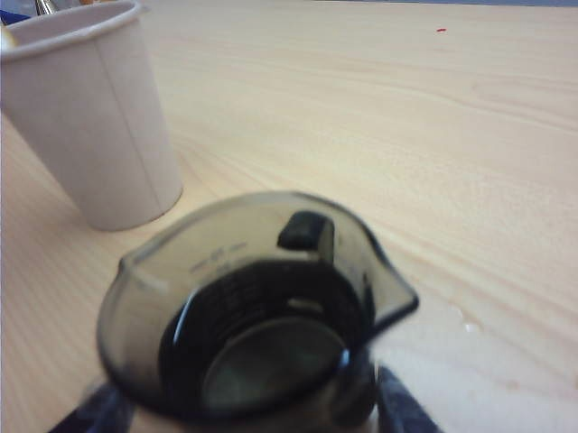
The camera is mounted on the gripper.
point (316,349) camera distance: 136 mm
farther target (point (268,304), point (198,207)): point (198,207)
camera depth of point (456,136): 230 mm
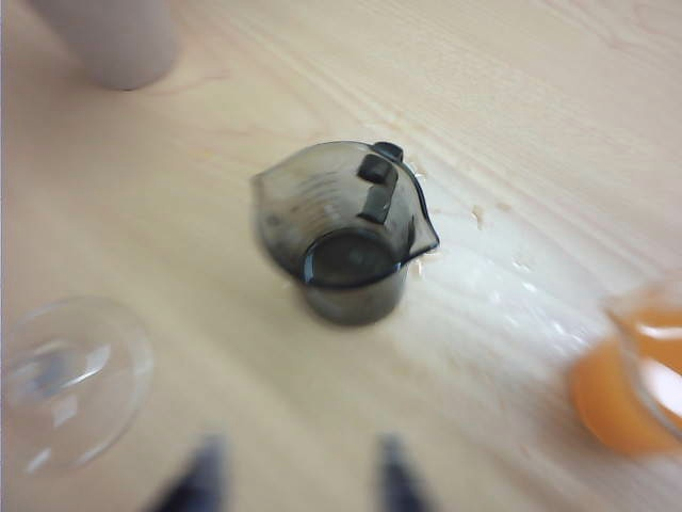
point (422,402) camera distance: 199 mm
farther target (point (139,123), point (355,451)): point (139,123)
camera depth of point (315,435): 197 mm
